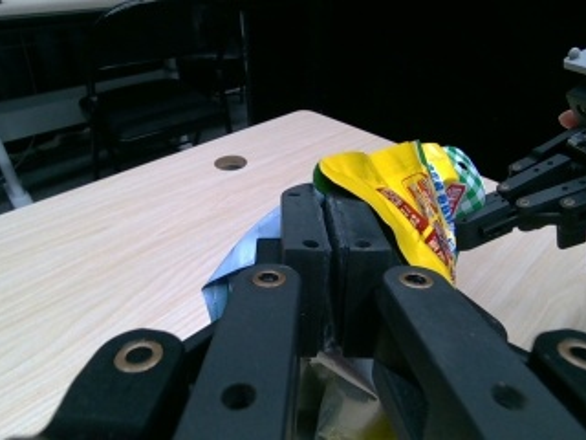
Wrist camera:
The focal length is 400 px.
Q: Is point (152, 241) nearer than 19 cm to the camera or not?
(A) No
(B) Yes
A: (A)
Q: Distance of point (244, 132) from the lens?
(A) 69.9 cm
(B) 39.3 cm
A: (A)
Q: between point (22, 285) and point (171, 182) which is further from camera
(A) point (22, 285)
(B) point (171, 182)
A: (B)
